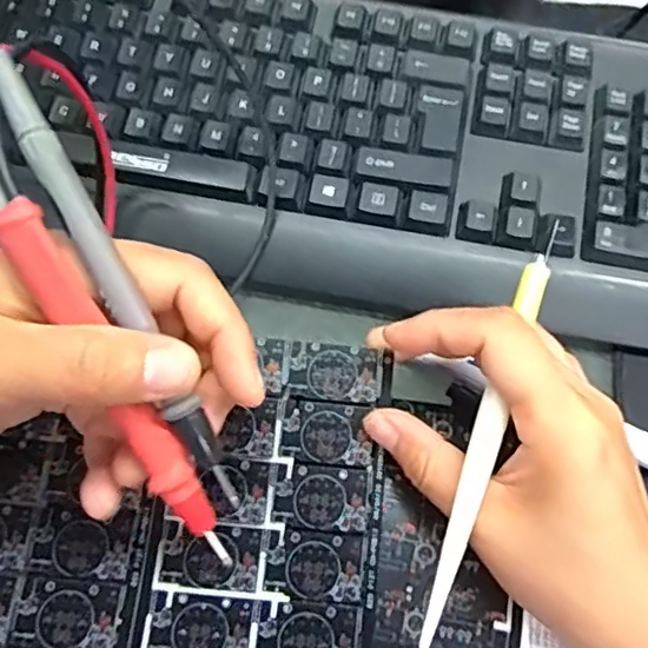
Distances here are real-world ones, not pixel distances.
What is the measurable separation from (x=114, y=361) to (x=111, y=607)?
0.11 metres

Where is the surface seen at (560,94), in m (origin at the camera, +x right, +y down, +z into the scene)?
(0.118, -0.114, 0.329)

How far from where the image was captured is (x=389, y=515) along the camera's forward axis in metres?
0.25

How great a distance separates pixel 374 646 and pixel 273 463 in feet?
0.24

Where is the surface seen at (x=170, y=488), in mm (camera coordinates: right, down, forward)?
(-46, 50, 203)

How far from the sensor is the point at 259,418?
0.26 metres

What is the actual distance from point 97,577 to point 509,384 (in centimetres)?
15.9

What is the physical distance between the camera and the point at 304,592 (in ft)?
0.78

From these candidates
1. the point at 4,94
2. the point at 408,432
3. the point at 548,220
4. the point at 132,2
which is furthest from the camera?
the point at 132,2

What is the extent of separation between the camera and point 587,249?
311 millimetres

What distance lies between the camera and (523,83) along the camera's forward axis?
332 mm

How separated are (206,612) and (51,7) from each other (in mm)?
302

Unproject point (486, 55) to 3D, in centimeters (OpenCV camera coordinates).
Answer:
(8.3, -13.6, 33.8)

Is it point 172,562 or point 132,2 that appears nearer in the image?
point 172,562

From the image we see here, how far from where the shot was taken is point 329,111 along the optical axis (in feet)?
1.08

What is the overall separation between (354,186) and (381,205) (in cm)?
1.6

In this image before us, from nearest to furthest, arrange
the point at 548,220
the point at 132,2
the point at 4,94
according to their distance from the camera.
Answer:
the point at 4,94, the point at 548,220, the point at 132,2

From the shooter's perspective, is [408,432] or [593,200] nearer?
[408,432]

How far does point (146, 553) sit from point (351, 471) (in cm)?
7.9

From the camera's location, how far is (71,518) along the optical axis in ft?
0.81

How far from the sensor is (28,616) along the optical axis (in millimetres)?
235

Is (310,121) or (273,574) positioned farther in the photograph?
(310,121)

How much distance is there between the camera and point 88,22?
346 millimetres
